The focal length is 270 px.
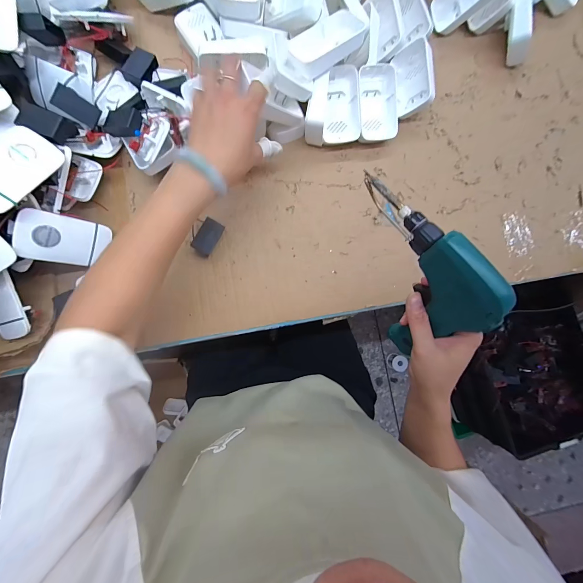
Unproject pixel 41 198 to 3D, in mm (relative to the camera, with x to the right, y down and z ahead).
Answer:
(-299, -112, 327)

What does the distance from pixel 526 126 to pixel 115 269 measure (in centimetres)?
62.6

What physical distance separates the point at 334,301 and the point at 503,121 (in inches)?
15.92

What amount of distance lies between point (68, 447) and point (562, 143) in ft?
2.391

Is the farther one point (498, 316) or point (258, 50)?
point (258, 50)

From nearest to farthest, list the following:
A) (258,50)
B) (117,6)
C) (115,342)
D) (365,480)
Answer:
(365,480) → (115,342) → (258,50) → (117,6)

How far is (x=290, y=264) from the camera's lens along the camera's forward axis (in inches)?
15.98

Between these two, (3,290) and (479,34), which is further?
(479,34)

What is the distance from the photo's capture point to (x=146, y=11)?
41.9 centimetres

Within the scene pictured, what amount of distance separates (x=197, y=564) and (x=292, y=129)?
472 mm

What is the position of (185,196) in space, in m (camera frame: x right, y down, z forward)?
(-0.108, -0.097, 0.278)

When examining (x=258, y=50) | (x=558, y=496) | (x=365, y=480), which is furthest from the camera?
(x=558, y=496)

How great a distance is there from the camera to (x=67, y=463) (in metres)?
0.188

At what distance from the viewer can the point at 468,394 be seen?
0.934 m

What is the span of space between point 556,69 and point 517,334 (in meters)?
0.673

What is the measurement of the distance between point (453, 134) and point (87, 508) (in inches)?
24.08

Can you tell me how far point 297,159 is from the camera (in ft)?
1.373

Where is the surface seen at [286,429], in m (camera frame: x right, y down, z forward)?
(-0.005, 0.142, 0.281)

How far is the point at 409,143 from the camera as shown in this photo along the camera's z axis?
0.431 m

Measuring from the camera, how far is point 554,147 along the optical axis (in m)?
0.438

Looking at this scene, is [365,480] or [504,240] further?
[504,240]

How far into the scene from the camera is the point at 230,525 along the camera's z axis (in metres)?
0.194

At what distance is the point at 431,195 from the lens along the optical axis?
427 mm
